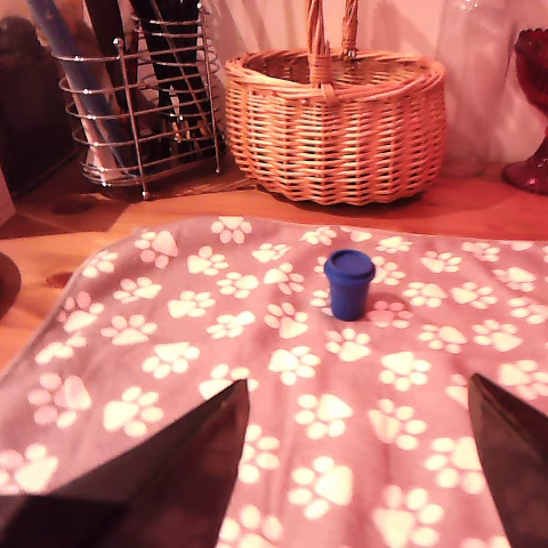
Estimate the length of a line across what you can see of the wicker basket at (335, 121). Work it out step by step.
Real span ≈ 20.9 cm
Edge pixels: (226, 103), (444, 103)
Span in pixels = 444 - 226 = 218 px
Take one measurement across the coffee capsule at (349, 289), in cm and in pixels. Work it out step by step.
Real span ≈ 5.1 cm
Edge pixels: (349, 249), (349, 321)
Span in pixels = 321 - 249 = 72 px
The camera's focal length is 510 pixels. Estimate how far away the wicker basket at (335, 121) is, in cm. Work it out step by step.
Distance = focal length * real span / span in pixels = 510 * 20.9 / 218 = 48.9 cm
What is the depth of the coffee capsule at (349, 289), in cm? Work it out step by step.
Distance = focal length * real span / span in pixels = 510 * 5.1 / 72 = 36.1 cm
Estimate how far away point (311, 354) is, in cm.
33.2
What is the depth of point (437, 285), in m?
0.406
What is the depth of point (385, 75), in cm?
57.6
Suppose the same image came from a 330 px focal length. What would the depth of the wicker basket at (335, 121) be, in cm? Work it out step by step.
Distance = focal length * real span / span in pixels = 330 * 20.9 / 218 = 31.6 cm
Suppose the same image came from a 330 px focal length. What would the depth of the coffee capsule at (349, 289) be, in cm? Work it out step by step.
Distance = focal length * real span / span in pixels = 330 * 5.1 / 72 = 23.4 cm
